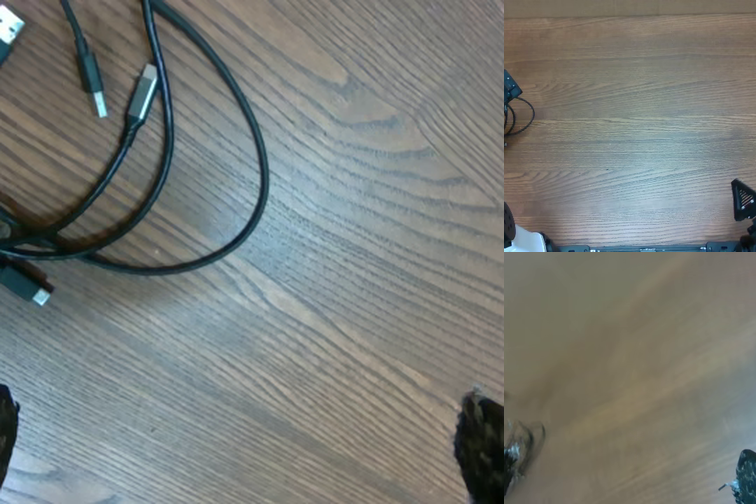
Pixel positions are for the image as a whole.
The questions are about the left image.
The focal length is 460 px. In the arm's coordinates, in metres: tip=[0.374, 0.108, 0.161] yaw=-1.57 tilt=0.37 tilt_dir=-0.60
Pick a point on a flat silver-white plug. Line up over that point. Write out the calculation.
Flat silver-white plug: pixel (3, 25)
Spot straight below the gripper: (176, 267)
Offset right in the image ≈ -0.081 m
Offset up in the image ≈ 0.120 m
Image right, in the arm's axes = (cos(yaw), sin(yaw)) = (cos(-1.57), sin(-1.57)) = (0.001, -1.000)
Image up, in the arm's axes = (-sin(yaw), cos(yaw)) = (1.000, 0.001)
Move = offset right × image right + offset up × image up = -0.081 × (0.001, -1.000) + 0.120 × (1.000, 0.001) = (0.120, 0.081) m
Goal = tip + move = (0.374, 0.108) + (0.120, 0.081) = (0.494, 0.189) m
Distance to move = √(0.120² + 0.081²) = 0.145 m
Lined up before the move (within 0.02 m)? 0.145 ≥ 0.02, so no
